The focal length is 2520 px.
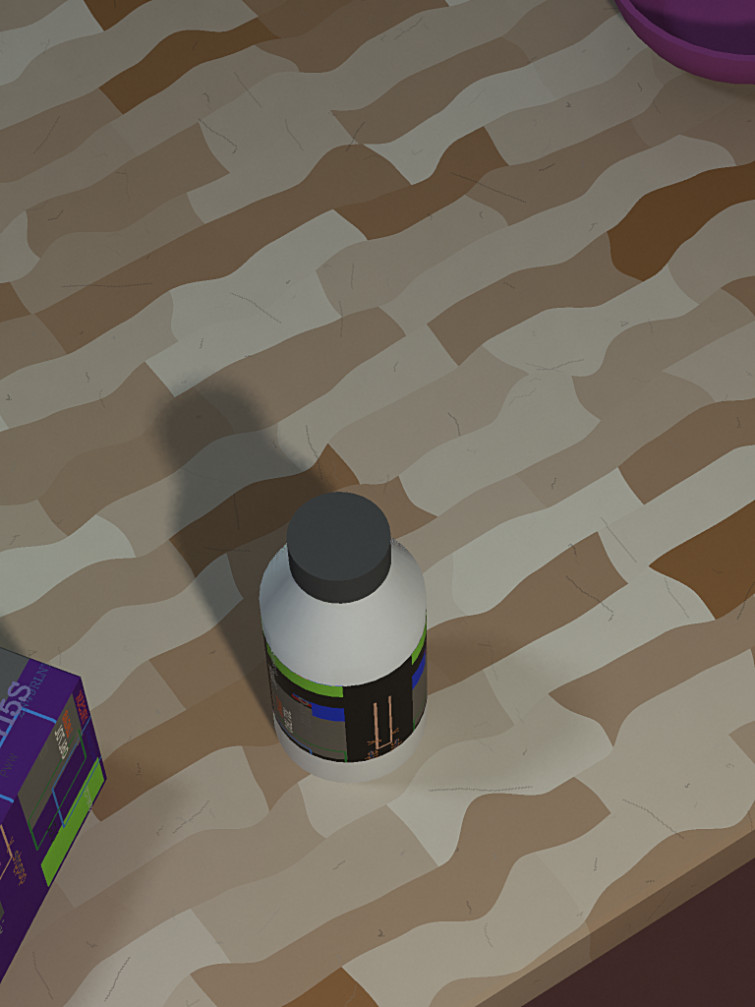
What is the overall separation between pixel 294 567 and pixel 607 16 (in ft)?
1.13

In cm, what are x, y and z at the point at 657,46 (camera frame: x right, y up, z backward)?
(10.3, 16.8, -92.8)

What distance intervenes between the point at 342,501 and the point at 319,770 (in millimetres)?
112

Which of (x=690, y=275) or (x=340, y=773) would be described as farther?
(x=690, y=275)

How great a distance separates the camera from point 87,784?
2.592ft

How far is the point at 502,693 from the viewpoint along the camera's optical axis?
82.1cm

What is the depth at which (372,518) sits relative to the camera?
2.386ft

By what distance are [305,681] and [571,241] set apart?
0.24 m

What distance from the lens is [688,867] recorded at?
78.9cm

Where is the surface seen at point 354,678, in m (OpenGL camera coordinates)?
(-0.007, -0.052, -0.746)

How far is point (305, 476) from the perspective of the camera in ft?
2.85

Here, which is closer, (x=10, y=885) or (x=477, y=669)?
(x=10, y=885)

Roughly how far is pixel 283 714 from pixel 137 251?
0.22m

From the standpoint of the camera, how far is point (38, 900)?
78.1 cm

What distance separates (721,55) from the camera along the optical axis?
913 mm

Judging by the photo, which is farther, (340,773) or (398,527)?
(398,527)

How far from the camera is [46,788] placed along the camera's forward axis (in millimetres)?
752
